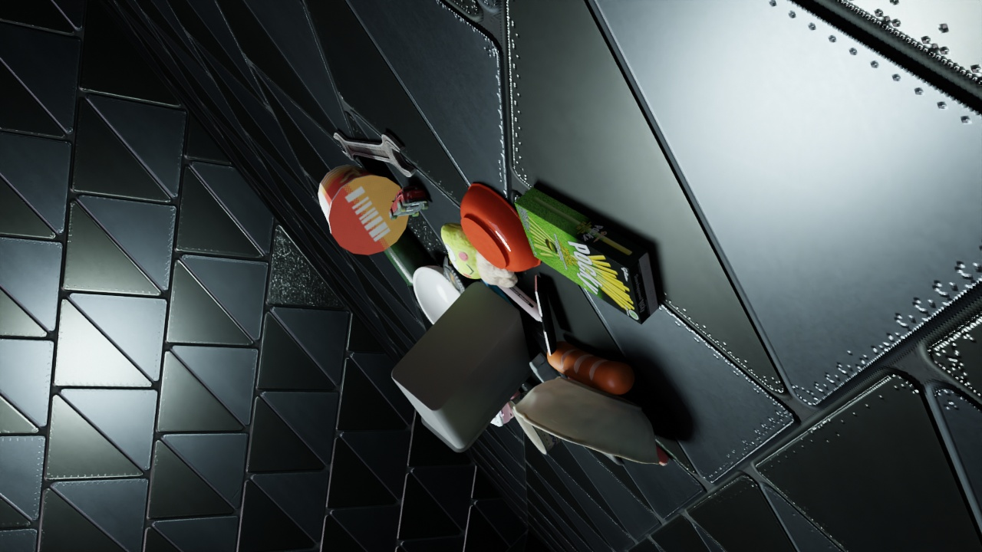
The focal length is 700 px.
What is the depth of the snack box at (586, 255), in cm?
66.4
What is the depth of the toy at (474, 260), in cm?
91.1
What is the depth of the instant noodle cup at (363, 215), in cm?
110.3
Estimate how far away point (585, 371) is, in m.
0.85
